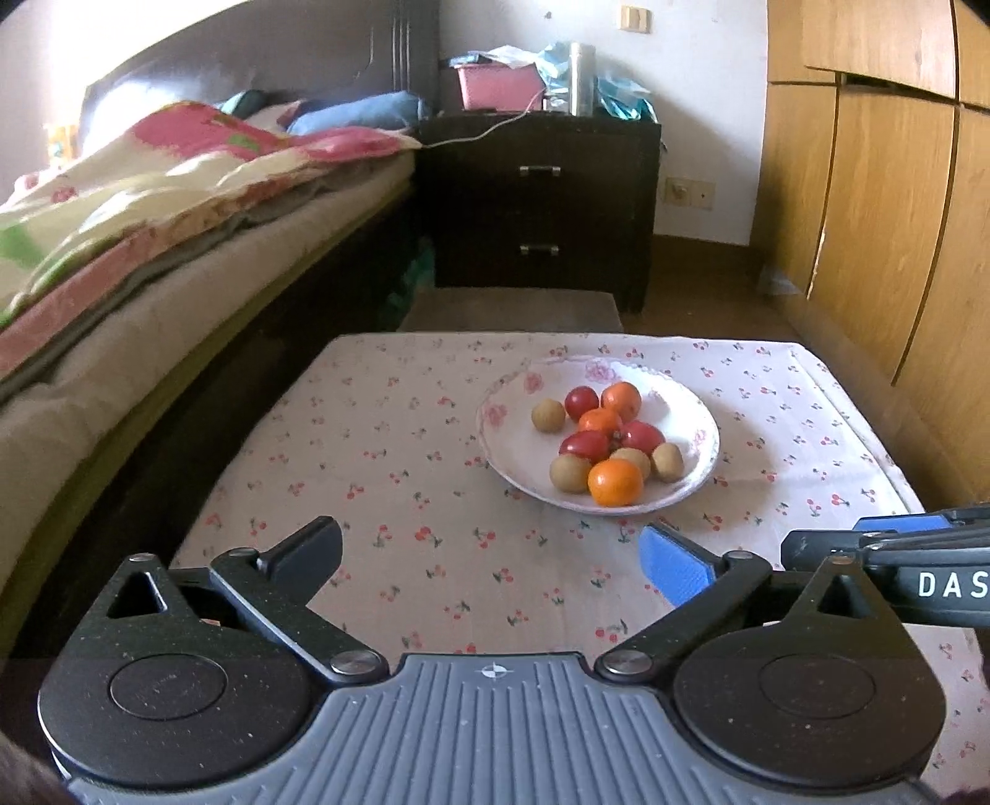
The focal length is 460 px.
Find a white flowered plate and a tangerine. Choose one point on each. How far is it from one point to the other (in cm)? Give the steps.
White flowered plate: pixel (520, 454), depth ≈ 34.5 cm
Tangerine: pixel (617, 479), depth ≈ 28.1 cm
Offset in the image plane ≈ 5.8 cm
Depth offset = 34.5 − 28.1 = 6.4 cm
Straight-line distance = √(offset in the image plane² + depth offset²) = √(5.8² + 6.4²) = 8.6 cm
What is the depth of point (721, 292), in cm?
129.7
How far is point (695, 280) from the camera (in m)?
1.354
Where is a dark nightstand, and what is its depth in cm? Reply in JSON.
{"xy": [548, 202], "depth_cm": 99.6}
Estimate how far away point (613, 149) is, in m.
0.901
